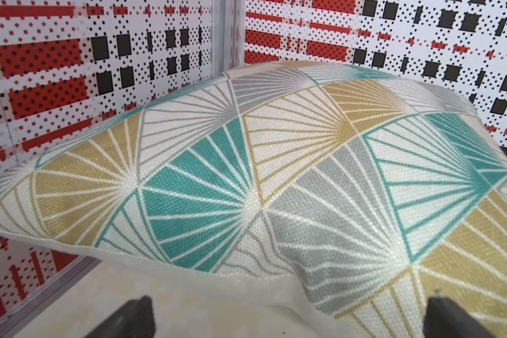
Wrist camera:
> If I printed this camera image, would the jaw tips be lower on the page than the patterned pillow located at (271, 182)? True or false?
True
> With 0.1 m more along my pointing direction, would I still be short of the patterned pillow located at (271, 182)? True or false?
False
